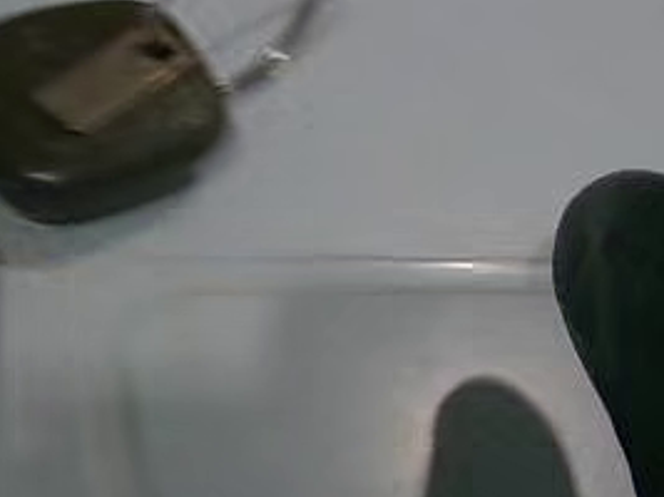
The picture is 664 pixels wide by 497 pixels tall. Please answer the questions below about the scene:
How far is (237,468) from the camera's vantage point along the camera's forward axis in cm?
10.4

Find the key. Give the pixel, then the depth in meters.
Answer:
(83, 100), 0.118 meters

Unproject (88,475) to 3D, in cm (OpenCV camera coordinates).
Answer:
(-2.4, 2.2, 10.0)

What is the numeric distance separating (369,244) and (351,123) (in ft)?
0.069

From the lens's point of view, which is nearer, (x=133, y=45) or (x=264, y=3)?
(x=133, y=45)

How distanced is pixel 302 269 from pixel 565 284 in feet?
0.095

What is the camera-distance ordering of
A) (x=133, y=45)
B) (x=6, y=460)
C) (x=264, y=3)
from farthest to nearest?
(x=264, y=3) > (x=133, y=45) > (x=6, y=460)

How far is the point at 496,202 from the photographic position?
0.135 meters

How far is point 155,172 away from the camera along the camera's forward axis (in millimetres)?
122

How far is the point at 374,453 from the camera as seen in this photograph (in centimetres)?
10.8

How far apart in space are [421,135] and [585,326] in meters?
0.042

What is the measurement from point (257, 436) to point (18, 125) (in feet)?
0.148

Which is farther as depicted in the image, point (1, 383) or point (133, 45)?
point (133, 45)

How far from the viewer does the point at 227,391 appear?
10.9 centimetres

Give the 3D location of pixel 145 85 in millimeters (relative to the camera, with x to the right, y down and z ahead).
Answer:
(-23, -20, 122)

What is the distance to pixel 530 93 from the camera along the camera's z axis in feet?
0.497

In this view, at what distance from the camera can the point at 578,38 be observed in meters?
0.163

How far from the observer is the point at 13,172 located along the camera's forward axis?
11.4 cm
